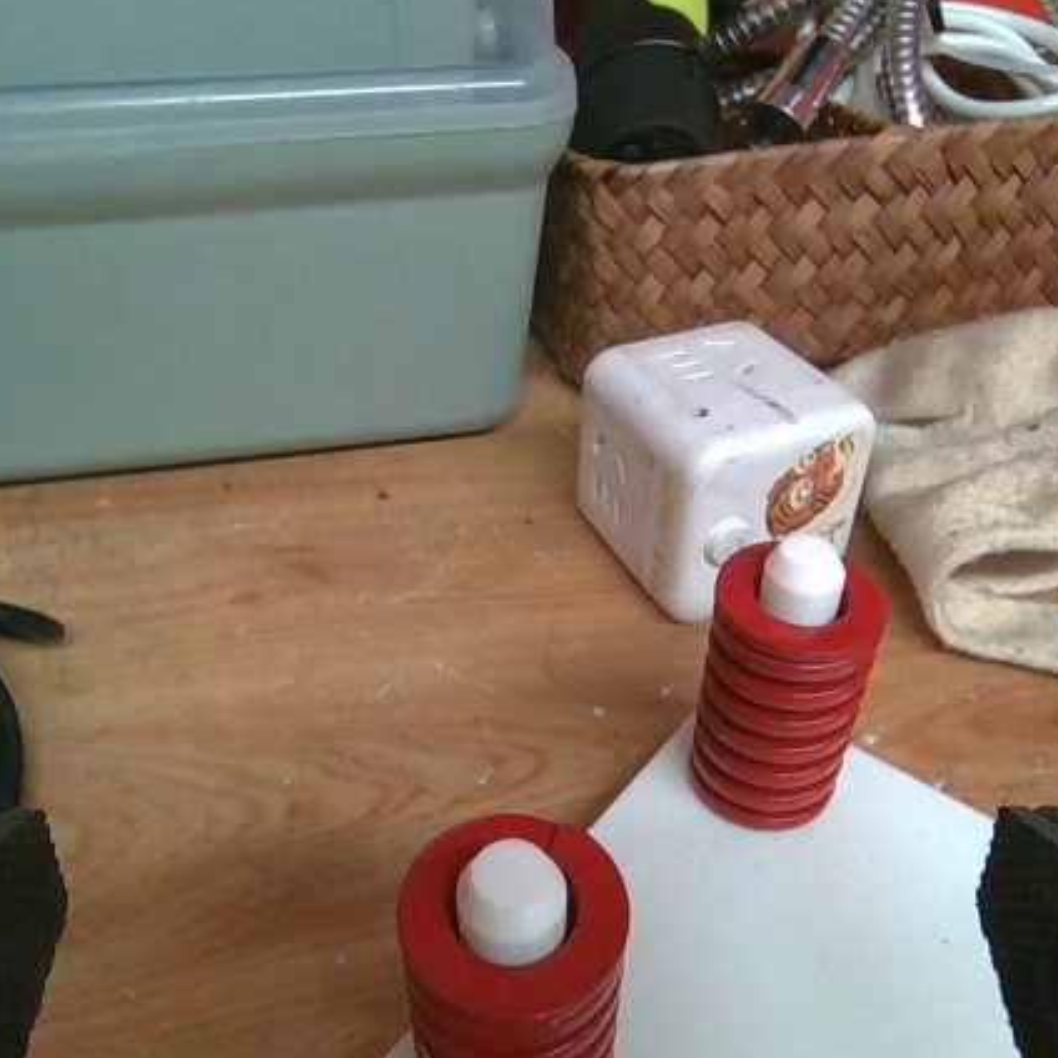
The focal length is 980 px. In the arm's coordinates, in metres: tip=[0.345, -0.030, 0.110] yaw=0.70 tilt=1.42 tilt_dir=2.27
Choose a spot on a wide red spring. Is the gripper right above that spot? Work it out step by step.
Wide red spring: pixel (507, 1034)
Going straight down, the gripper lands at: (522, 1023)
Offset right in the image ≈ -0.002 m
Offset up in the image ≈ 0.001 m
Image right, in the arm's axes = (cos(yaw), sin(yaw)) = (cos(0.70), sin(0.70)) = (0.765, 0.644)
Image up, in the arm's axes = (-sin(yaw), cos(yaw)) = (-0.644, 0.765)
Move = offset right * image right + offset up * image up = -0.002 * (0.765, 0.644) + 0.001 * (-0.644, 0.765) = (-0.002, -0.001) m
New position = tip + move = (0.345, -0.030) + (-0.002, -0.001) = (0.343, -0.031) m
Distance to move = sqrt((-0.002)^2 + (-0.001)^2) = 0.002 m
Lined up (within 0.02 m)? 0.002 < 0.02, so yes
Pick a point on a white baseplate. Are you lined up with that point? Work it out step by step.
White baseplate: pixel (807, 964)
Going straight down, the gripper lands at: (522, 1023)
Offset right in the image ≈ 0.049 m
Offset up in the image ≈ 0.037 m
Image right, in the arm's axes = (cos(yaw), sin(yaw)) = (cos(0.70), sin(0.70)) = (0.765, 0.644)
Image up, in the arm's axes = (-sin(yaw), cos(yaw)) = (-0.644, 0.765)
Move = offset right * image right + offset up * image up = 0.049 * (0.765, 0.644) + 0.037 * (-0.644, 0.765) = (0.014, 0.060) m
New position = tip + move = (0.345, -0.030) + (0.014, 0.060) = (0.359, 0.030) m
Distance to move = sqrt(0.014^2 + 0.060^2) = 0.062 m
Lined up (within 0.02 m)? 0.062 >= 0.02, so no
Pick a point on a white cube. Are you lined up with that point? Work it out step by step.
White cube: pixel (719, 447)
Going straight down, the gripper lands at: (522, 1023)
Offset right in the image ≈ 0.046 m
Offset up in the image ≈ 0.137 m
Image right, in the arm's axes = (cos(yaw), sin(yaw)) = (cos(0.70), sin(0.70)) = (0.765, 0.644)
Image up, in the arm's axes = (-sin(yaw), cos(yaw)) = (-0.644, 0.765)
Move = offset right * image right + offset up * image up = 0.046 * (0.765, 0.644) + 0.137 * (-0.644, 0.765) = (-0.053, 0.134) m
New position = tip + move = (0.345, -0.030) + (-0.053, 0.134) = (0.292, 0.104) m
Distance to move = sqrt((-0.053)^2 + 0.134^2) = 0.144 m
Lined up (within 0.02 m)? 0.144 >= 0.02, so no
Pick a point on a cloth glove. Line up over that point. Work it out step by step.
Cloth glove: pixel (1056, 442)
Going straight down, the gripper lands at: (522, 1023)
Offset right in the image ≈ 0.143 m
Offset up in the image ≈ 0.166 m
Image right, in the arm's axes = (cos(yaw), sin(yaw)) = (cos(0.70), sin(0.70)) = (0.765, 0.644)
Image up, in the arm's axes = (-sin(yaw), cos(yaw)) = (-0.644, 0.765)
Move = offset right * image right + offset up * image up = 0.143 * (0.765, 0.644) + 0.166 * (-0.644, 0.765) = (0.002, 0.219) m
New position = tip + move = (0.345, -0.030) + (0.002, 0.219) = (0.347, 0.189) m
Distance to move = sqrt(0.002^2 + 0.219^2) = 0.219 m
Lined up before moving (within 0.02 m)? 0.219 >= 0.02, so no
